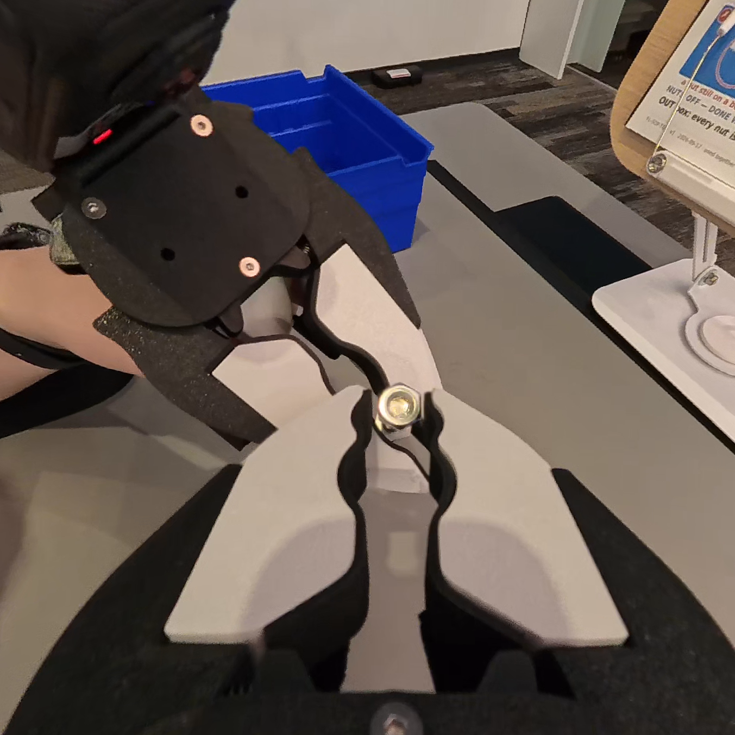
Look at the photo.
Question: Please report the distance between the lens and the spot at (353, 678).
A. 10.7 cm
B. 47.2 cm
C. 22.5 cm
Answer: C

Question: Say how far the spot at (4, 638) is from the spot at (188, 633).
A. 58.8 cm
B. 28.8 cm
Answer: B

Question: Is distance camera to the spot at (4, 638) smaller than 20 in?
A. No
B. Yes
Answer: B

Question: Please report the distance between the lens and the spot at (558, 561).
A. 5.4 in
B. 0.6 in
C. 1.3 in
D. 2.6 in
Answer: D

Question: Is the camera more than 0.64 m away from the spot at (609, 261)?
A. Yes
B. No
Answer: B

